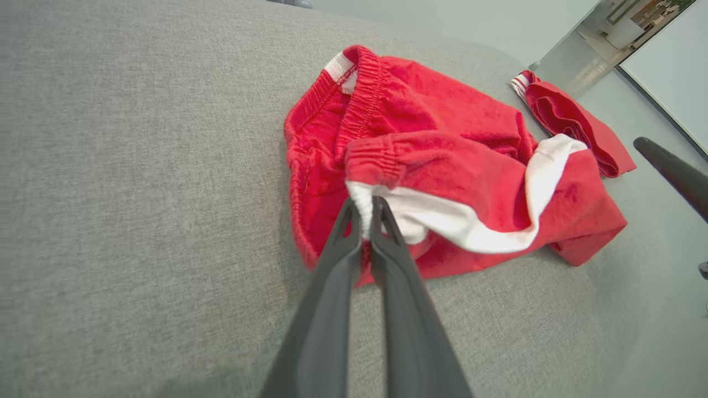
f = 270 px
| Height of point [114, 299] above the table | 0.0 cm. |
